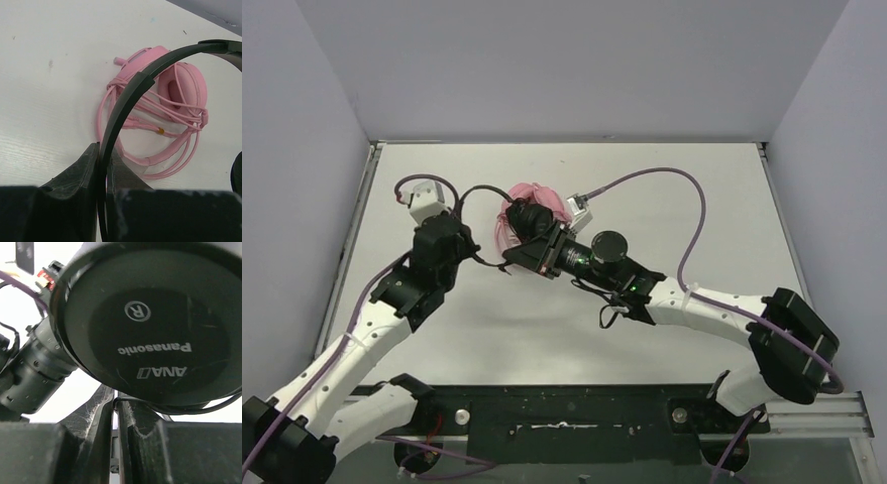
The distance from the camera to point [108, 140] is 0.105 m.
The straight-line distance between point [107, 108] and point [108, 140] is 0.278 m.
As the crow flies, point [93, 59] to point [196, 184] is 0.303 m.
From the lens, point [197, 78] is about 0.350 m away.
The z-distance from the camera to point [196, 184] is 0.413 m.
The estimated depth of point [93, 59] from the camera is 0.410 m.
The distance from the camera to point [106, 103] is 0.370 m.
The distance from the camera to point [107, 108] is 0.381 m.
